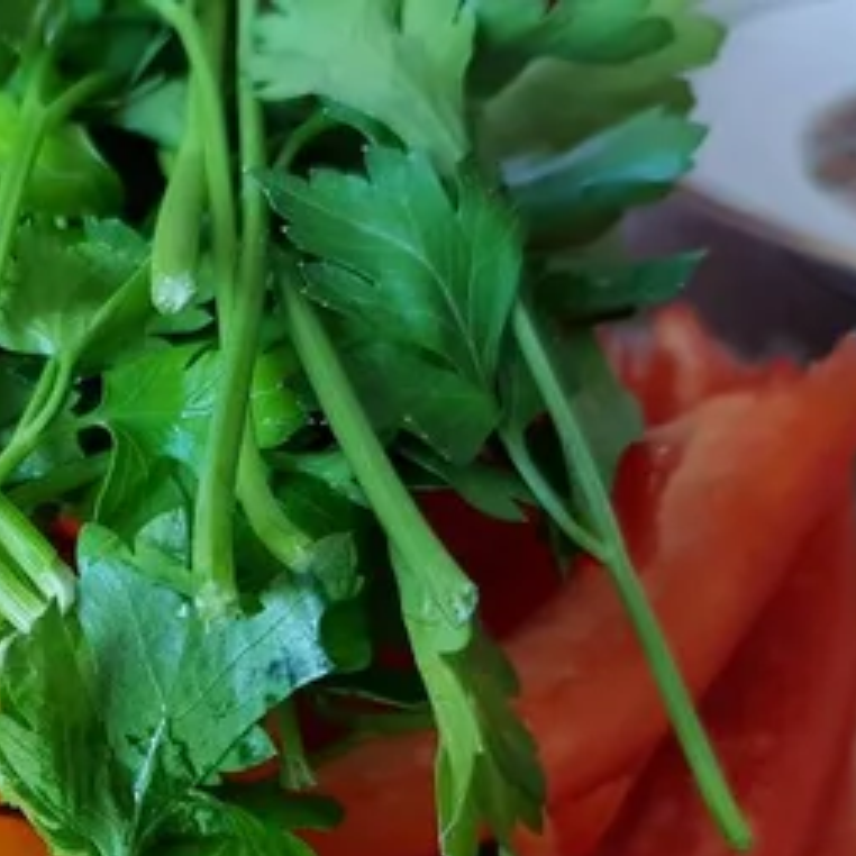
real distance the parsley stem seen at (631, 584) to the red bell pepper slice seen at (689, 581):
3 centimetres
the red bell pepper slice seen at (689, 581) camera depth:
27 centimetres
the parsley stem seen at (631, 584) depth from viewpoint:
24 centimetres
